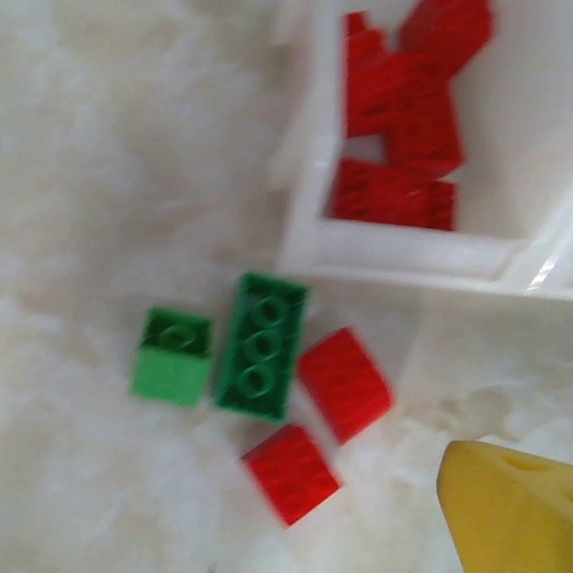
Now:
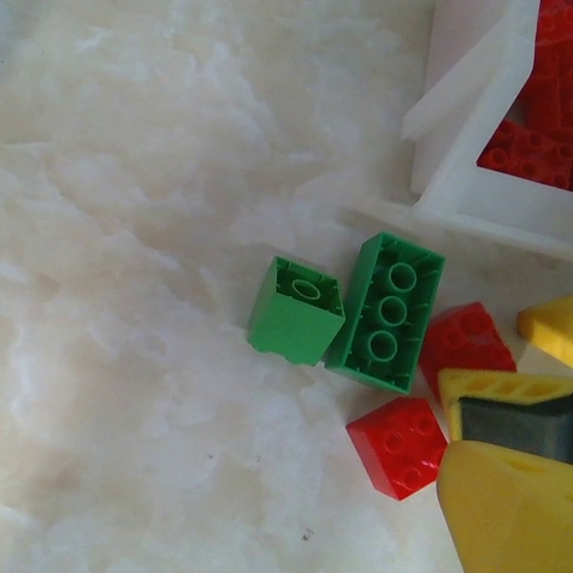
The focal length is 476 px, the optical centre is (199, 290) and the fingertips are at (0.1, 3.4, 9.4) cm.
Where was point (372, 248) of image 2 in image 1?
[242, 287]
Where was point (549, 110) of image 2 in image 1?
[400, 145]
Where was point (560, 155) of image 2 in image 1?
[414, 188]
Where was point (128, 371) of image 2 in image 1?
[19, 435]
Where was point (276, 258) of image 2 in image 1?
[152, 307]
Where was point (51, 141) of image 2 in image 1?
out of view
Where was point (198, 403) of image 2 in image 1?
[91, 457]
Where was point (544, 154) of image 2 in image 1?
[398, 189]
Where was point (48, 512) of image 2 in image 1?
out of view
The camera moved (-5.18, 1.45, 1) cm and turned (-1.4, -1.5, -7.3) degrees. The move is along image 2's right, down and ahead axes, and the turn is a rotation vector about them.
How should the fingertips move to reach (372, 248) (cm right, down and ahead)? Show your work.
Same point in image 1: (242, 287)
Lens distortion: small
Corrected for the turn = (242, 287) rotated by (1.4, 1.5, 7.3) degrees = (255, 282)
Shift in x = 255 - 372 = -117 px
Pixels from centre = 255 - 199 = 56 px
Depth = (focal length * move right - pixels from centre * move ahead) / shift = (476 * (-5.18) - 56 * 1) / (-117) = (-2465.68 - 56) / (-117) = -2521.68 / (-117) = 21.6 cm
Right of the camera = (x - centre x) * depth / focal length = (372 - 199) * 21.6 / 476 = 7.9 cm
Down from the camera = (y - centre y) * depth / focal length = (248 - 290) * 21.6 / 476 = -1.9 cm
From the fingertips = (right, down, depth) - fingertips = (7.9, -1.9, 21.6) - (0.1, 3.4, 9.4) = (7.8, -5.3, 12.2) cm
If I closed now, would that point be between the fingertips? no
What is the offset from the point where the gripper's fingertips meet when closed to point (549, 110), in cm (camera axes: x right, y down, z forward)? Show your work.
Same point in image 1: (400, 145)
Lens distortion: small
Corrected for the turn = (400, 145) rotated by (1.4, 1.5, 7.3) degrees = (434, 159)
Shift in x = 434 - 549 = -115 px
Pixels from centre = 434 - 199 = 235 px
Depth = (focal length * move right - pixels from centre * move ahead) / shift = (476 * (-5.18) - 235 * 1) / (-115) = (-2465.68 - 235) / (-115) = -2700.68 / (-115) = 23.5 cm
Right of the camera: about 17.6 cm
Down from the camera: about -9.1 cm
From the fingertips = (right, down, depth) - fingertips = (17.6, -9.1, 23.5) - (0.1, 3.4, 9.4) = (17.5, -12.5, 14.1) cm
If I closed now, would that point be between the fingertips? no
